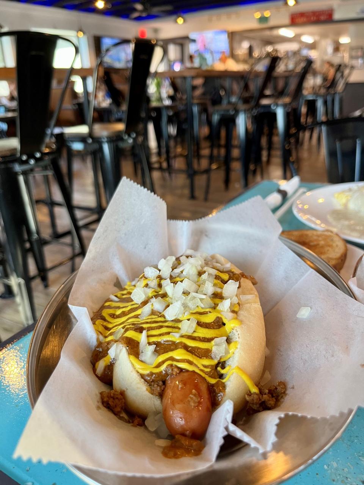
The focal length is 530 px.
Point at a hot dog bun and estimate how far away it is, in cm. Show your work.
Location: (239, 358)
Edge pixels: (126, 398), (264, 326)
Size in the image = sqrt((264 - 126)^2 + (398 - 326)^2) = 156 px
Actual size ≈ 10.8 cm
Depth = focal length * actual size / size in the image = 530 * 10.8 / 156 = 36.7 cm
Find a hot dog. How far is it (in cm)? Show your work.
Location: (182, 341)
Edge pixels: (126, 409), (239, 269)
Size in the image = sqrt((239 - 126)^2 + (409 - 269)^2) = 180 px
Actual size ≈ 12.6 cm
Depth = focal length * actual size / size in the image = 530 * 12.6 / 180 = 37.1 cm
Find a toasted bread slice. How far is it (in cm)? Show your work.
Location: (322, 245)
Edge pixels: (283, 230), (346, 256)
Size in the image = sqrt((346 - 283)^2 + (256 - 230)^2) = 68 px
Actual size ≈ 7.1 cm
Depth = focal length * actual size / size in the image = 530 * 7.1 / 68 = 55.3 cm
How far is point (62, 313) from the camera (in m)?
0.416
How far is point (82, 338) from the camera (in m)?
0.393
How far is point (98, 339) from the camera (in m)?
0.396
